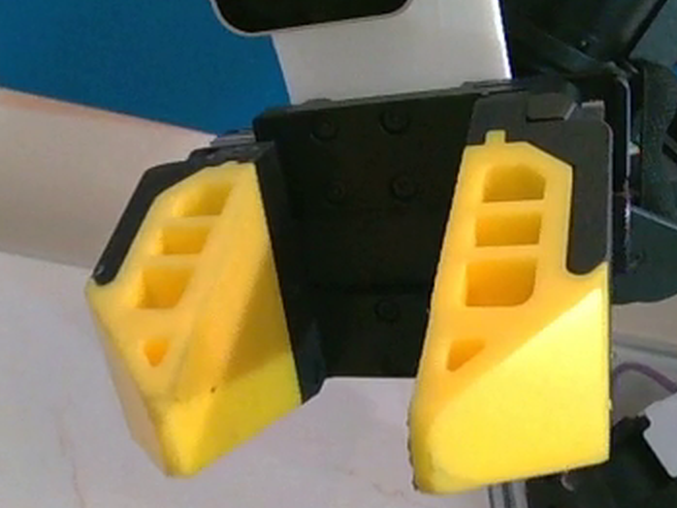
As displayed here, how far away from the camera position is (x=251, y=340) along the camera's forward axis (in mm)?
149

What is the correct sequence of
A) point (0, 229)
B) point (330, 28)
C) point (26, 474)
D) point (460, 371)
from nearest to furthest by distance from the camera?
point (460, 371)
point (330, 28)
point (26, 474)
point (0, 229)

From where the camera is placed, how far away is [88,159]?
0.712m

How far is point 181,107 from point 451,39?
1.795 feet

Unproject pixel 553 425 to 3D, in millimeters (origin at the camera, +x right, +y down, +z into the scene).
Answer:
(31, 25, 110)

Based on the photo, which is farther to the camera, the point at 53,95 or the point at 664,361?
the point at 664,361

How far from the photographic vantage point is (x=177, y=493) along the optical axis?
0.527 m

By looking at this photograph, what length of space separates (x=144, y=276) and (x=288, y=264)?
4.1 cm

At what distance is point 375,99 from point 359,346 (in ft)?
0.192

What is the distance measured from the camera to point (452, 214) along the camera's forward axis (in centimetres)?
12.7

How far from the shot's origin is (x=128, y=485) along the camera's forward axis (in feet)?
1.716

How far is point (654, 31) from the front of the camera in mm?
230

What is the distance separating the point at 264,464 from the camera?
0.564m

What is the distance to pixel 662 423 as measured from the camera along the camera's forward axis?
45.3 centimetres

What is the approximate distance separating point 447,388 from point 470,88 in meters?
0.082

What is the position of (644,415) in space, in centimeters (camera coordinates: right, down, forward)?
(18.9, 10.0, 46.4)

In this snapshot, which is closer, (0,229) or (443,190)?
(443,190)

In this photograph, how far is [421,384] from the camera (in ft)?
0.338

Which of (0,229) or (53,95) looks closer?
(53,95)

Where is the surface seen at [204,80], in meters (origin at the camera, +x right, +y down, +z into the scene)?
(-0.115, -0.147, 0.667)

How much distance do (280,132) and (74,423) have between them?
1.489ft

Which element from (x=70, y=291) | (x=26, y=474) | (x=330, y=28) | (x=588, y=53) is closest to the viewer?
(x=330, y=28)

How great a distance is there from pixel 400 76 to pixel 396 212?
3.0 cm
